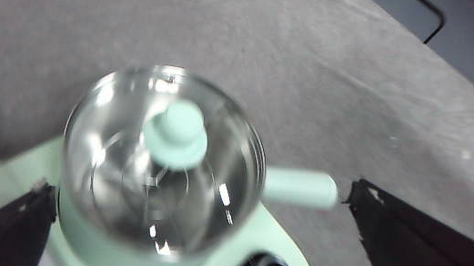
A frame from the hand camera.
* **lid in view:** Yes
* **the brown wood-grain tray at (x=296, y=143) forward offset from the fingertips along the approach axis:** No brown wood-grain tray visible
